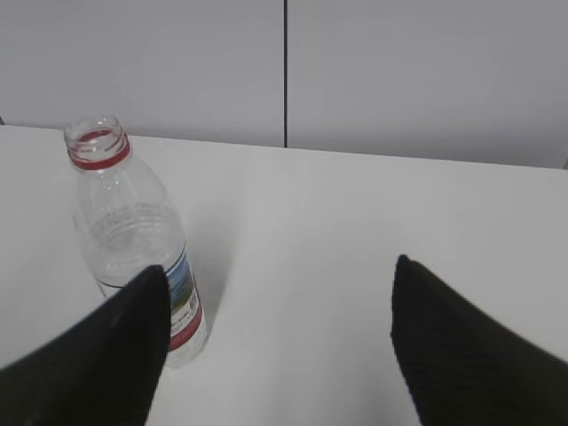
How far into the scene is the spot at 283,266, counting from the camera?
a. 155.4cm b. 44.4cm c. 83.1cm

b. 44.4cm

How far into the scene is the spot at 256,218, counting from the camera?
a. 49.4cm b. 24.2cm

a. 49.4cm

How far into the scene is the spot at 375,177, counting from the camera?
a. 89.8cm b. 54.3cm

b. 54.3cm

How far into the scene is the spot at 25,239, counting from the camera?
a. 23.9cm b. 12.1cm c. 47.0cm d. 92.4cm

c. 47.0cm

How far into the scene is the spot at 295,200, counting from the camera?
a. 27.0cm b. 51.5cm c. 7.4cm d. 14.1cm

b. 51.5cm

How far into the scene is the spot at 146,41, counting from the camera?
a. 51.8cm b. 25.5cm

a. 51.8cm

